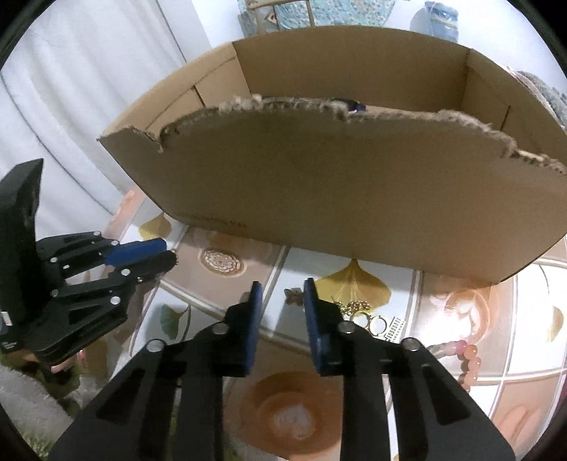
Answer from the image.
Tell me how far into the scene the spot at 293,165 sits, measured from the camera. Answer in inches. 3.2 inches.
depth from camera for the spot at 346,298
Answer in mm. 131 millimetres.
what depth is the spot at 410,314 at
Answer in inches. 4.5 inches.
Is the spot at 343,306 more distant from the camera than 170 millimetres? No.
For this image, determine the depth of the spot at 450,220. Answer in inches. 2.9 inches.
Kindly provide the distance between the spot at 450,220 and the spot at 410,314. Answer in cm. 7.0 centimetres.
